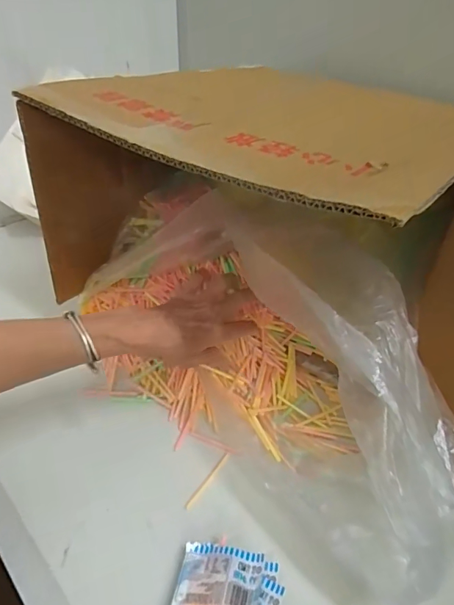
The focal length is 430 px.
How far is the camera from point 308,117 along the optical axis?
48.9 centimetres

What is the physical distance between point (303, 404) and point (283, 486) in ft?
0.358

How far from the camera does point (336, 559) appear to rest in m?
0.336

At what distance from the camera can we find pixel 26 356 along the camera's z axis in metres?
0.347

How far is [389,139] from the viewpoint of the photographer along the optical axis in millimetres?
446

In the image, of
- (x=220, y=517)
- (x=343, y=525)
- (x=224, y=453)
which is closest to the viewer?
(x=343, y=525)

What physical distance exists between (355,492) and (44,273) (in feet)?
1.909

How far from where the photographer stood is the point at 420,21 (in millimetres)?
510

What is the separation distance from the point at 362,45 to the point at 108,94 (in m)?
0.329

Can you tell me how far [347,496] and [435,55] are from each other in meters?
0.548

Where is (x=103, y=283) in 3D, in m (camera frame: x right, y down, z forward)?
(-0.162, -0.025, 0.562)

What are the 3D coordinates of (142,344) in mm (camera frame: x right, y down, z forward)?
(-76, 38, 385)

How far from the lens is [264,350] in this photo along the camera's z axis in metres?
0.506

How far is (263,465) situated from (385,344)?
0.201 meters

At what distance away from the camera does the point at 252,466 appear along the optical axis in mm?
411

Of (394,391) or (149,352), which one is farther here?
(149,352)

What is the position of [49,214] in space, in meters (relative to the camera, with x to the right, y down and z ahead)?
(-0.202, -0.100, 0.487)

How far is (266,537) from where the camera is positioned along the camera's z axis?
364 millimetres

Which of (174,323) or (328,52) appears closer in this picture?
(174,323)

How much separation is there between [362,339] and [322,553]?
188mm

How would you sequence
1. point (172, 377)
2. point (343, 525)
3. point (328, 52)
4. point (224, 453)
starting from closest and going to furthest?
point (343, 525) → point (224, 453) → point (172, 377) → point (328, 52)

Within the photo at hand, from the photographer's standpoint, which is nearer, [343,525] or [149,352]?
[343,525]

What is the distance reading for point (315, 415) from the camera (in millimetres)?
459
